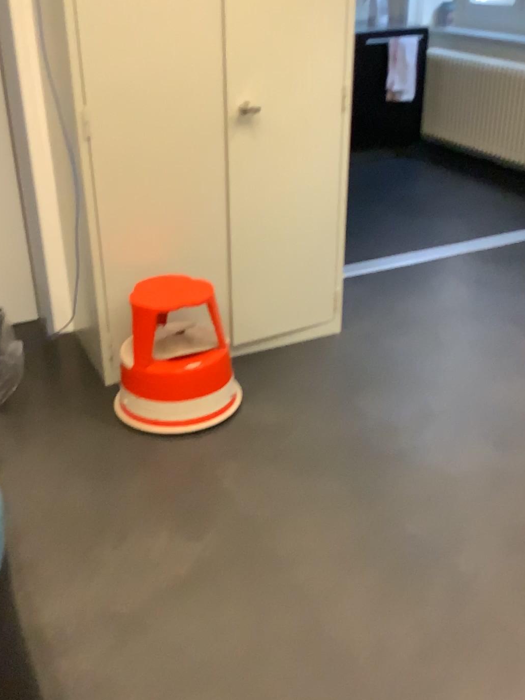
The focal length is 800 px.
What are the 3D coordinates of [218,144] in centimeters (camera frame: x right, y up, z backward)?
(-15, 71, -274)

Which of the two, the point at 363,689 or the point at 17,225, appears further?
the point at 17,225

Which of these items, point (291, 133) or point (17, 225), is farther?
point (17, 225)

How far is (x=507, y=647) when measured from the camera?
184 cm

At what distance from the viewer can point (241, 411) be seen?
9.08 ft

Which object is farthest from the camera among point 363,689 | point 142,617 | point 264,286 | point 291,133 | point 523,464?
point 264,286

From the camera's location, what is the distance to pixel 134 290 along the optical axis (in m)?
2.58

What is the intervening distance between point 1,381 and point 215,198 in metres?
0.99

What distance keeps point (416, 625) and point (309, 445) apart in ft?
2.56

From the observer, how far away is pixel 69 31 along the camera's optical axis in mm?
2360

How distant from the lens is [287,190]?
2.93m

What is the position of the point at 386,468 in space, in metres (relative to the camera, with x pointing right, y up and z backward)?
(0.38, -0.36, -2.46)

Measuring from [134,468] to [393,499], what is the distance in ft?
2.60

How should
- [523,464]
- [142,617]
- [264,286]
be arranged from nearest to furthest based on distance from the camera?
[142,617] < [523,464] < [264,286]

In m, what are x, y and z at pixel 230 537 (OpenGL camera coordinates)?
(-0.09, -0.51, -2.20)

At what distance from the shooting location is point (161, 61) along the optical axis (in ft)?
8.29

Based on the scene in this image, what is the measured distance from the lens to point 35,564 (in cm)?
210

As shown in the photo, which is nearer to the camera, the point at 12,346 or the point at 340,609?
the point at 340,609

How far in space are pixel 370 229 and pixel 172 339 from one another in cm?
200

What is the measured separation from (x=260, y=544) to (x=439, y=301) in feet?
5.82

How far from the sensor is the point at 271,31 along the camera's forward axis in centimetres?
264

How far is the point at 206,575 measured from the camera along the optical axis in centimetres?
206

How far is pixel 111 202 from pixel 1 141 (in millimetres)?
734
